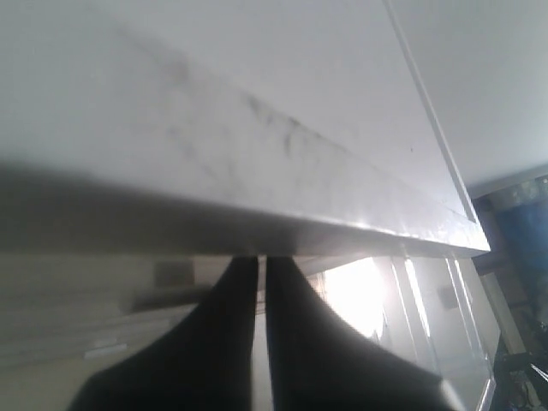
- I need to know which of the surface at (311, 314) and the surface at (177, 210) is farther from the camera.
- The surface at (311, 314)
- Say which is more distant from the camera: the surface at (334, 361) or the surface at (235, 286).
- The surface at (235, 286)
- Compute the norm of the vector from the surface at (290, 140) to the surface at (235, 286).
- 35 millimetres
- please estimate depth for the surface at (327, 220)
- 80 millimetres
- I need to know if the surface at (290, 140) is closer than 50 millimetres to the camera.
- No
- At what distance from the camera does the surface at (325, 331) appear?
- 74 millimetres
